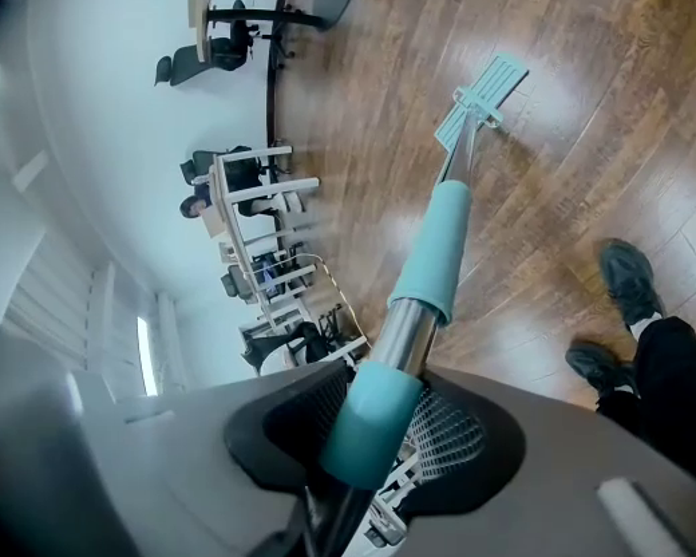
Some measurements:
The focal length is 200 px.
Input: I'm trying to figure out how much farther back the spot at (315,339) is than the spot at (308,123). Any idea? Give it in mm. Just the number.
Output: 439
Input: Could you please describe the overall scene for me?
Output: The view is turned sideways and shows an office-like room with a brown wood-look floor, pale walls, and desks and dark chairs along one side. A teal and silver pole with a flat slotted head extends over the floor from the gripper. Someone's dark shoes and trousers are visible at the right, and another person is near the desks.
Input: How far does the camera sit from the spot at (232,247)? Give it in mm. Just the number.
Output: 1432
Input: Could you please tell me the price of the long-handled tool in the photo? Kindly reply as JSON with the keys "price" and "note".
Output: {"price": null, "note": "The price can't be told from the photo."}
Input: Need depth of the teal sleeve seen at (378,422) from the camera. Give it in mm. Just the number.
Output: 71
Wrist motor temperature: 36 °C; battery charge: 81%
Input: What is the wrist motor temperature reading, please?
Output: 36 °C
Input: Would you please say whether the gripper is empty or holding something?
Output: Holding something
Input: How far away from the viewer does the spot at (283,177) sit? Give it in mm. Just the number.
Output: 1656
